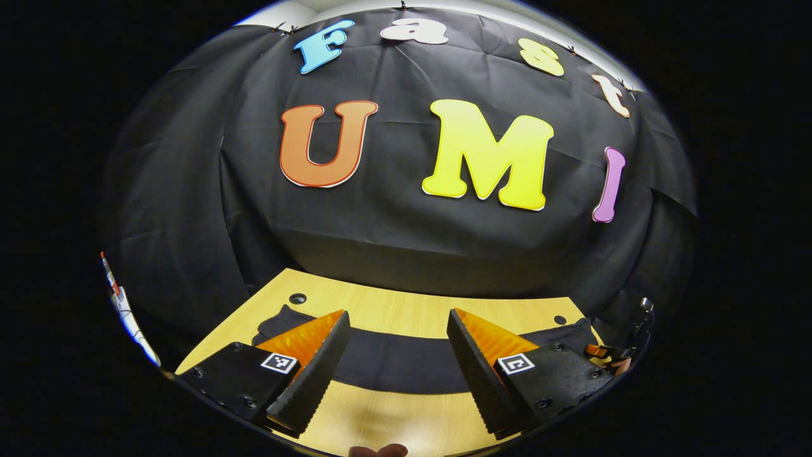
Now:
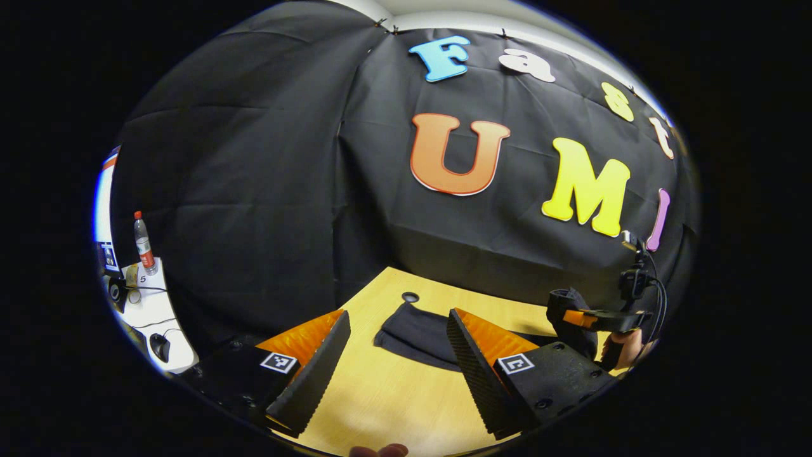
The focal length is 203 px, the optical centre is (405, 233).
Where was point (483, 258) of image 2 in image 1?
[364, 251]
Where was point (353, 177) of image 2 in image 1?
[239, 186]
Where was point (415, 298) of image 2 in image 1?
[303, 299]
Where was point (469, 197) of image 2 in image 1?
[337, 187]
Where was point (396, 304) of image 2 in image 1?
[280, 308]
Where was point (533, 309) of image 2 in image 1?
[442, 302]
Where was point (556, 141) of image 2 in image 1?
[434, 104]
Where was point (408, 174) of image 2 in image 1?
[280, 174]
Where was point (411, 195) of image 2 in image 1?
[285, 195]
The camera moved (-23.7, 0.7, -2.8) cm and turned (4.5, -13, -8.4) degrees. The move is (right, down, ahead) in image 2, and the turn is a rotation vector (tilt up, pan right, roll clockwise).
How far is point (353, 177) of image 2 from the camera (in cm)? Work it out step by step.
In image 1: (239, 186)
Lens distortion: too large to triangulate
Depth by eye ≈ 67.2 cm
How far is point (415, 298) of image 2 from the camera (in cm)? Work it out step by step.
In image 1: (303, 299)
Lens distortion: too large to triangulate
Depth by eye ≈ 54.0 cm
